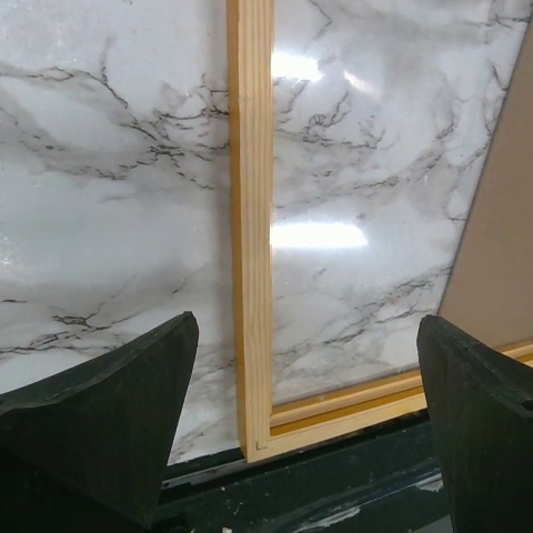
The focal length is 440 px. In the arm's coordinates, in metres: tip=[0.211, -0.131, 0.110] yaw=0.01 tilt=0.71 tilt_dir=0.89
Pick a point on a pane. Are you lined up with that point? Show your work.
Pane: pixel (390, 88)
Where the gripper would land if lowered straight down: (233, 258)
Offset right in the image ≈ 0.100 m
Offset up in the image ≈ 0.083 m
Image right, in the arm's axes = (cos(yaw), sin(yaw)) = (cos(0.01), sin(0.01)) = (1.000, 0.010)
Image up, in the arm's axes = (-sin(yaw), cos(yaw)) = (-0.010, 1.000)
Move = offset right × image right + offset up × image up = 0.100 × (1.000, 0.010) + 0.083 × (-0.010, 1.000) = (0.099, 0.084) m
Goal = tip + move = (0.211, -0.131) + (0.099, 0.084) = (0.310, -0.047) m
Length of the move = √(0.099² + 0.084²) = 0.130 m
Lined up (within 0.02 m)? 0.130 ≥ 0.02, so no
